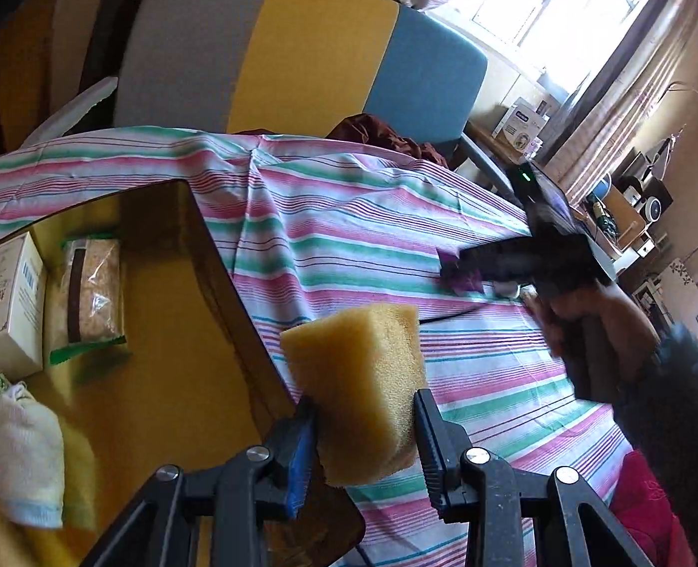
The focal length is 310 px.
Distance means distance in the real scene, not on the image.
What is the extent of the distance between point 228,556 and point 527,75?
1730mm

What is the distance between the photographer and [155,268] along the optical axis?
0.714 ft

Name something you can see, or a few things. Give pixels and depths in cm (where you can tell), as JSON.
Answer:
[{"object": "black cable", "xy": [449, 315]}, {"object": "rolled white towel", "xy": [28, 465]}, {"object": "yellow sponge", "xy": [358, 365], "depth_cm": 10.5}, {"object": "packet", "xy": [460, 279]}, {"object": "white box", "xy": [6, 304]}, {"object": "amber translucent bin", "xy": [218, 269], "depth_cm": 18.3}]

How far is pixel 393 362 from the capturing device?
115mm

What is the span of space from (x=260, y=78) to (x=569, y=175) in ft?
5.120

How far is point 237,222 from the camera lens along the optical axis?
0.274m

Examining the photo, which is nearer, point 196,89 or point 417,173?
point 417,173

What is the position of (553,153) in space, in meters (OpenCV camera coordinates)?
(1.105, -0.754, 1.309)

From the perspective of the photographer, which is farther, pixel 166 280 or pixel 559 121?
pixel 559 121

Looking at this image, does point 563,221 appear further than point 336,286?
No

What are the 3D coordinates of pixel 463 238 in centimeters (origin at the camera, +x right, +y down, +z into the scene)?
(16.8, -7.0, 42.9)

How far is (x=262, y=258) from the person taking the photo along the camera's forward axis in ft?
0.838

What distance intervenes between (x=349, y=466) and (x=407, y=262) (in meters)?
0.260

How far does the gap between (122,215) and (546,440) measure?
1.484ft

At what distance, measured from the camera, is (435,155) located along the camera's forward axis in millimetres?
630

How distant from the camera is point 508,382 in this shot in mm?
274

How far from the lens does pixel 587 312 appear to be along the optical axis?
180 mm

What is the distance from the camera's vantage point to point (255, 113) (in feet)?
2.479
